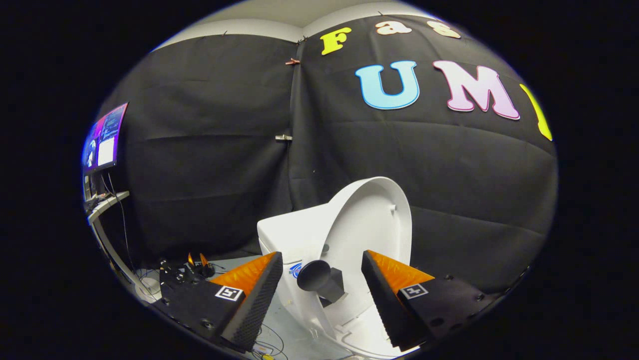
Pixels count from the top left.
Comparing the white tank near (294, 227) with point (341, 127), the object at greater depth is point (341, 127).
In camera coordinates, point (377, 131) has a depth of 717 millimeters.
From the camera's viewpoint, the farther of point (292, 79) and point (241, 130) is point (292, 79).
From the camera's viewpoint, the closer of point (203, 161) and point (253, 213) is point (203, 161).
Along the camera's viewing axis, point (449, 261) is 495 millimeters out.
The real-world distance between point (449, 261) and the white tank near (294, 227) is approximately 724 millimeters.
